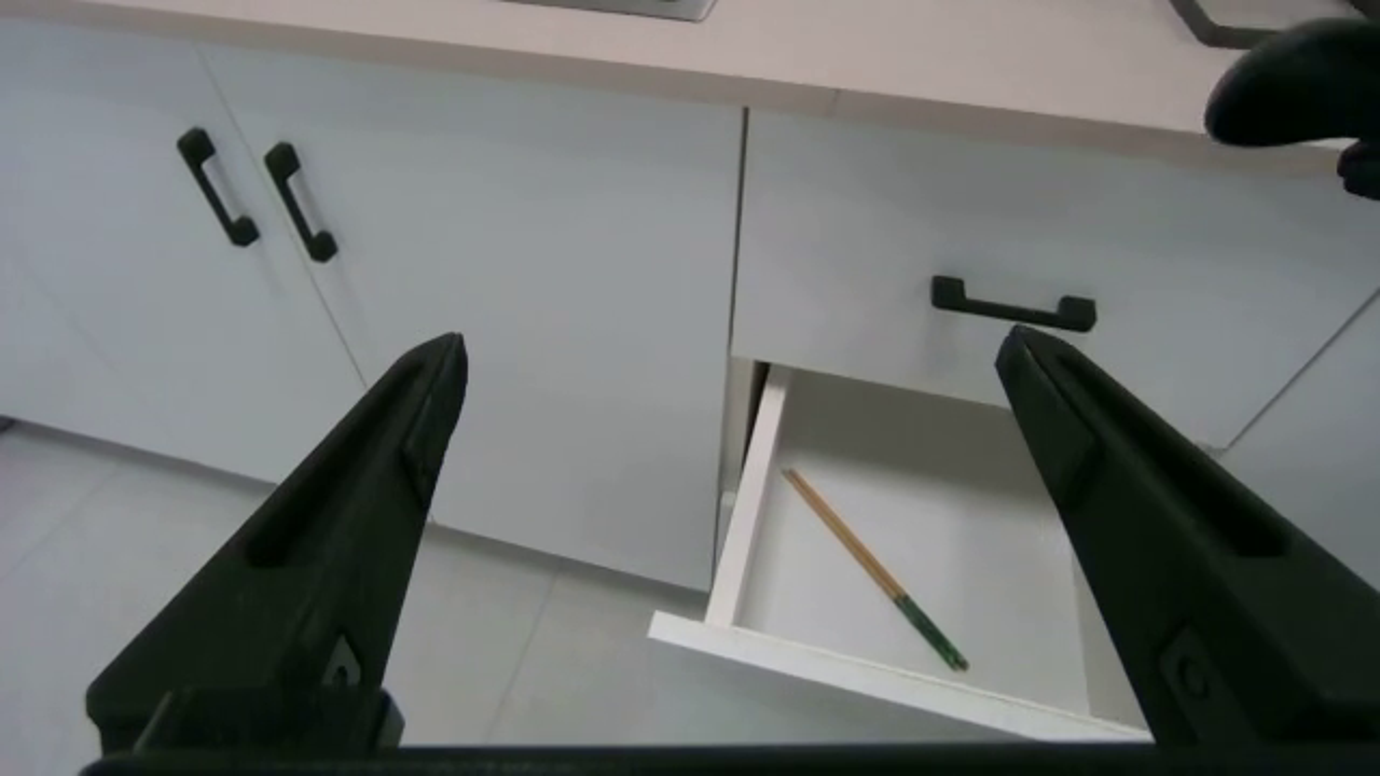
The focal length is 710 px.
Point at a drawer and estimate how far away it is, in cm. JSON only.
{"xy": [1219, 259], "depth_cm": 40.0}
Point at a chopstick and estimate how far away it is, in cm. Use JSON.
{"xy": [816, 503], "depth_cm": 68.7}
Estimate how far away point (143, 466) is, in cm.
115.7
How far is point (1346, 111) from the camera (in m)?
0.19
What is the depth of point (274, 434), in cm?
89.5
